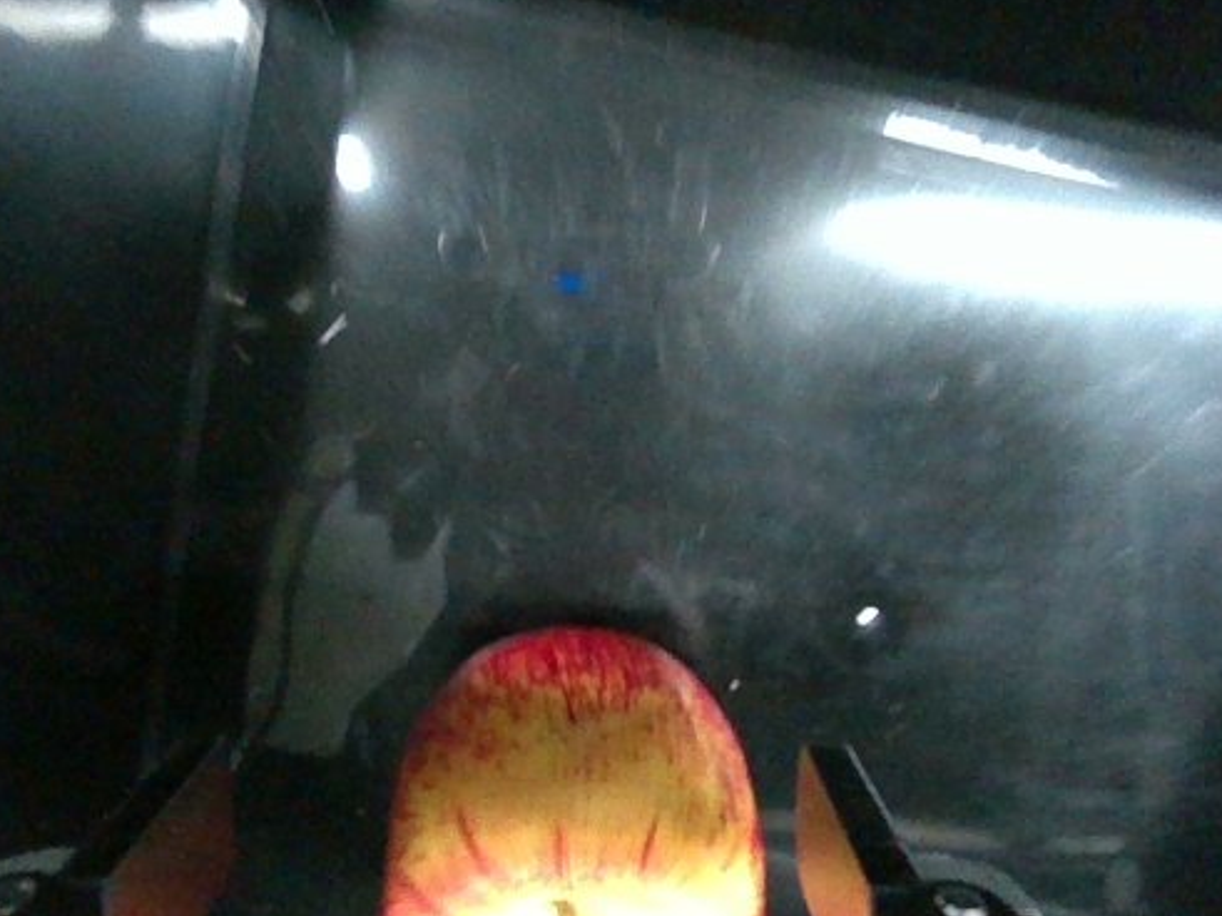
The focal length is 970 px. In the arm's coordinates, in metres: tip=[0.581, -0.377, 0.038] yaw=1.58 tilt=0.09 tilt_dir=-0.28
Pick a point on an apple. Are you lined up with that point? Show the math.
Apple: at (576, 867)
Spot straight below the gripper: (514, 796)
Gap right in the image ≈ 0.011 m
Gap up in the image ≈ 0.000 m
Image right, in the arm's axes = (cos(yaw), sin(yaw)) = (cos(1.58), sin(1.58)) = (-0.009, 1.000)
Image up, in the arm's axes = (-sin(yaw), cos(yaw)) = (-1.000, -0.009)
Move = gap right × image right + gap up × image up = 0.011 × (-0.009, 1.000) + 0.000 × (-1.000, -0.009) = (0.000, 0.011) m
Target = tip + move = (0.581, -0.377) + (0.000, 0.011) = (0.581, -0.366) m
Length of the move = √(0.000² + 0.011²) = 0.011 m
Lined up (within 0.02 m)? 0.011 < 0.02, so yes
